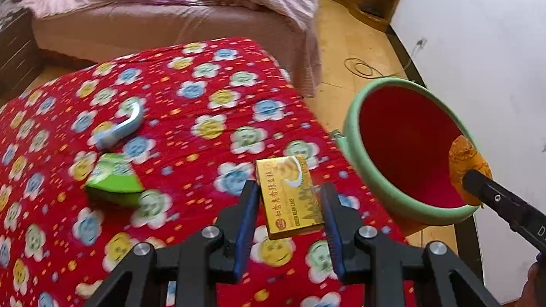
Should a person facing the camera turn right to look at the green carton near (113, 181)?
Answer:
Yes
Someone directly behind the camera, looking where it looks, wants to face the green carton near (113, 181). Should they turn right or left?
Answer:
Left
